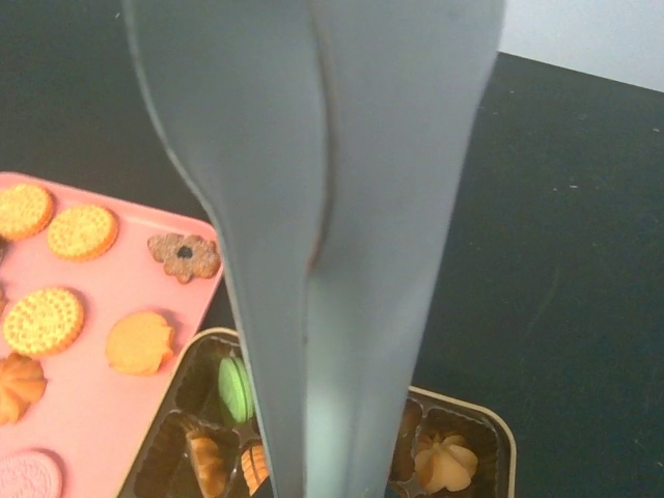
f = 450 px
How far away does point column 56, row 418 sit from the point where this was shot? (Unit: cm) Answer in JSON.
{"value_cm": 26.2}
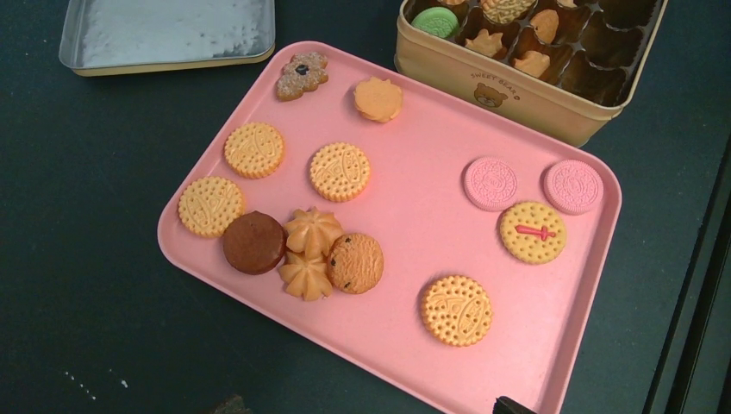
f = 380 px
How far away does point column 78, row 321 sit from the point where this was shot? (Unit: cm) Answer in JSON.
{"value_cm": 26.4}
